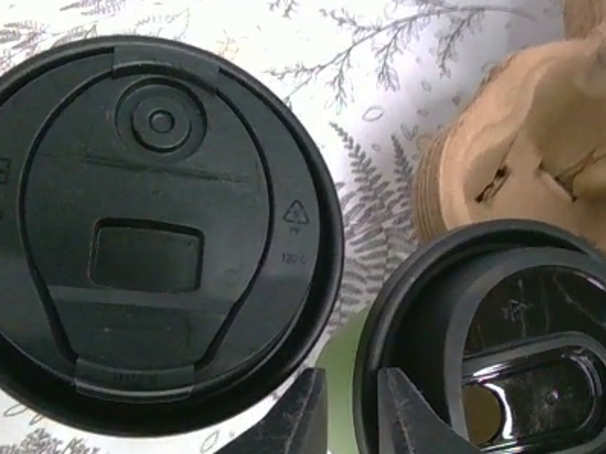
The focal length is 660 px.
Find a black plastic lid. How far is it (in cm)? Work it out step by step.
Position in the image: (136, 238)
Edges: (134, 37), (134, 433)
Span in pixels = 433 − 37 = 396 px
Real span ≈ 8.3 cm
Depth = focal length × real span / span in pixels = 660 × 8.3 / 396 = 13.8 cm
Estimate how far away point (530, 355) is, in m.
0.160
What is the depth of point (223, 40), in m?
0.271
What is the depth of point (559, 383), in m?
0.163
